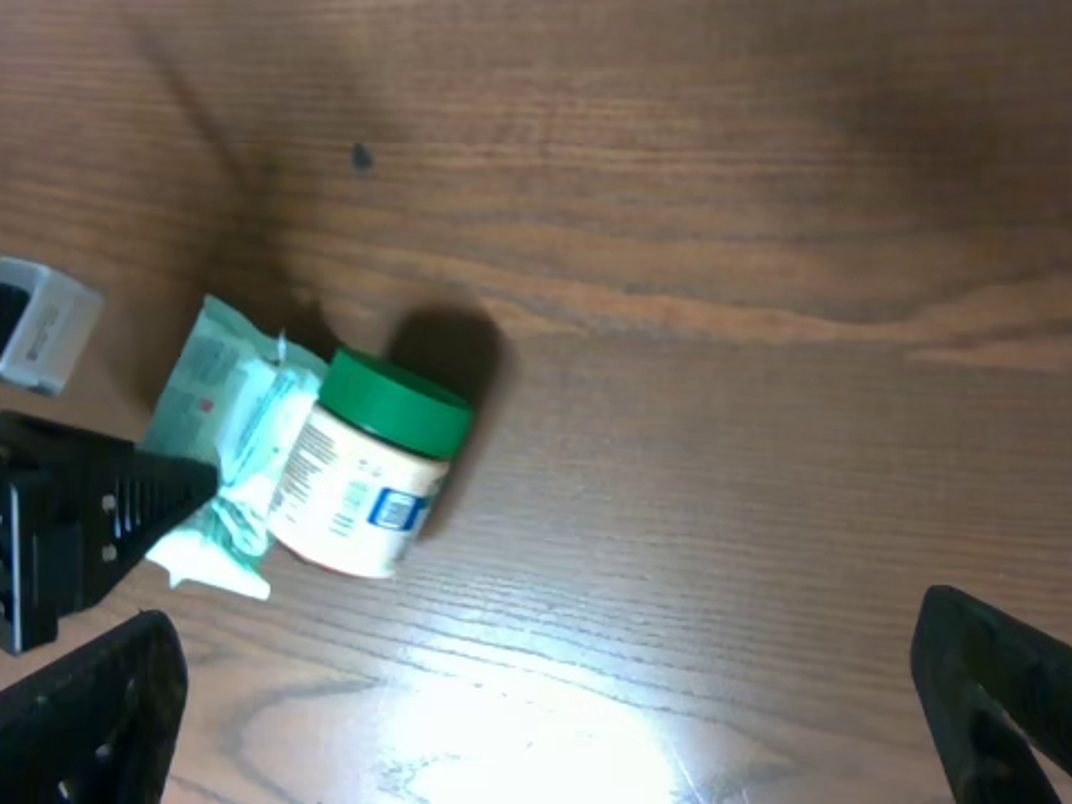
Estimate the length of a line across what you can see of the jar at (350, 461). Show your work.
Actual size ≈ 6.1 cm
Edges: (301, 438), (434, 501)
Size in the image = √((434 − 301)² + (501 − 438)²) = 147 px
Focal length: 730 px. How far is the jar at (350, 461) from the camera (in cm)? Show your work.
Depth = focal length × actual size / size in the image = 730 × 6.1 / 147 = 30.3 cm
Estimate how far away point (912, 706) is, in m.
0.301
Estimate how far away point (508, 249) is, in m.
0.350
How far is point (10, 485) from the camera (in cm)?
24.8
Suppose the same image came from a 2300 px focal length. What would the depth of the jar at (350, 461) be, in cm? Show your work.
Depth = focal length × actual size / size in the image = 2300 × 6.1 / 147 = 95.4 cm
